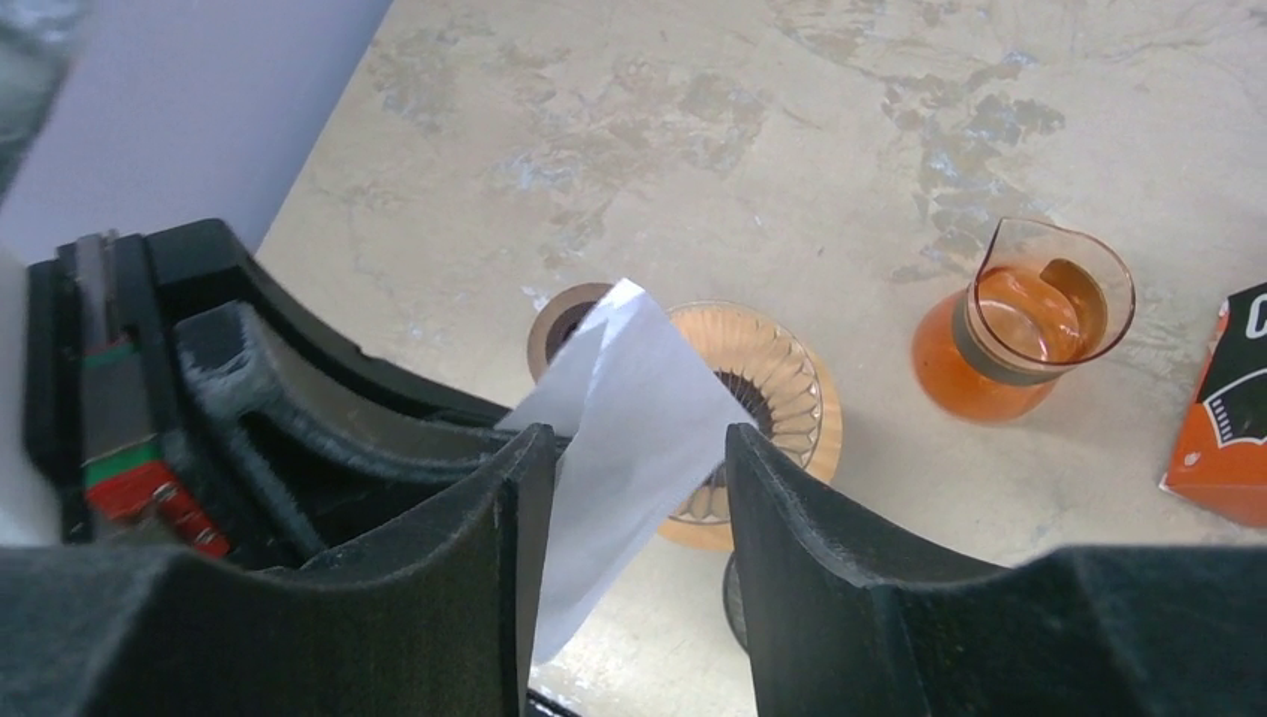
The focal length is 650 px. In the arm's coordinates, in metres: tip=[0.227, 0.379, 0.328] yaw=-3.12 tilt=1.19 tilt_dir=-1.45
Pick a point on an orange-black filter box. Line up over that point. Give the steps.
Orange-black filter box: pixel (1216, 474)
Spot straight below the gripper: (664, 453)
Error right in the image ≈ 0.261 m
Error up in the image ≈ 0.016 m (measured parallel to the ground, though from here the point appears below the landing spot)
Image right, in the arm's axes = (cos(yaw), sin(yaw)) = (cos(-3.12), sin(-3.12)) = (-1.000, -0.022)
Image up, in the arm's axes = (-sin(yaw), cos(yaw)) = (0.022, -1.000)
Move = error right * image right + error up * image up = 0.261 * (-1.000, -0.022) + 0.016 * (0.022, -1.000) = (-0.261, -0.022) m
Target = tip + move = (0.227, 0.379) + (-0.261, -0.022) = (-0.034, 0.357) m
Distance to move = sqrt((-0.261)^2 + (-0.022)^2) = 0.262 m
Lined up already (within 0.02 m)? 0.262 >= 0.02, so no
